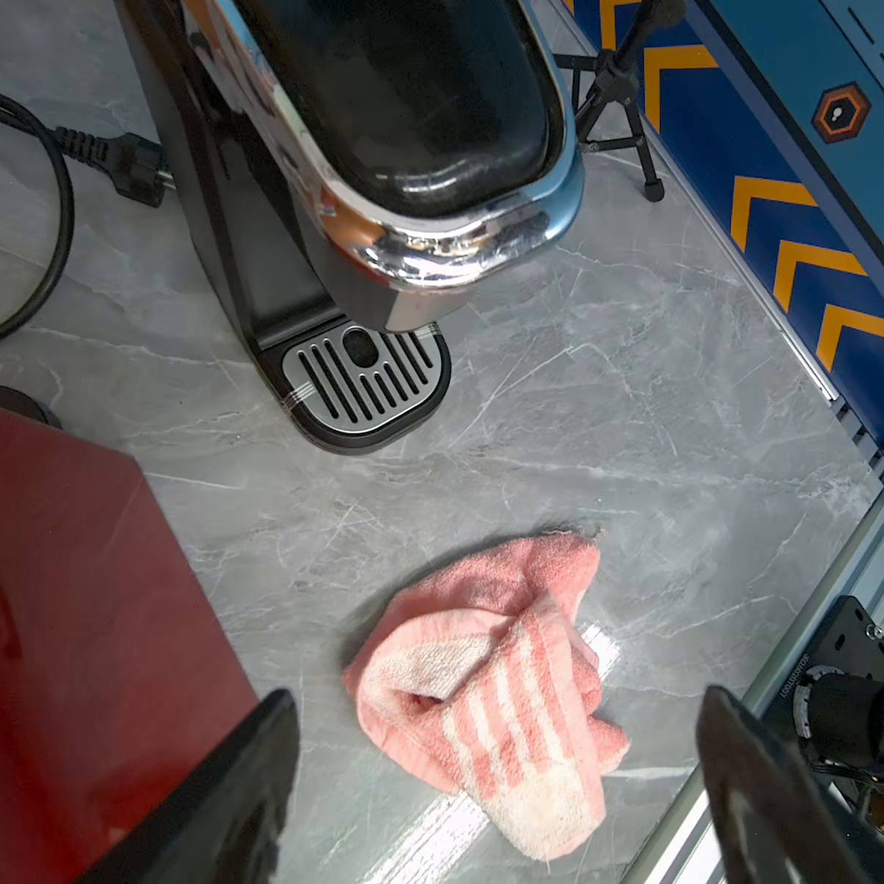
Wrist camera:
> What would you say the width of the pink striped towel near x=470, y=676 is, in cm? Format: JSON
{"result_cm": 15.2}
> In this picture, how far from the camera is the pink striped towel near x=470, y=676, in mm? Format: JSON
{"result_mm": 301}
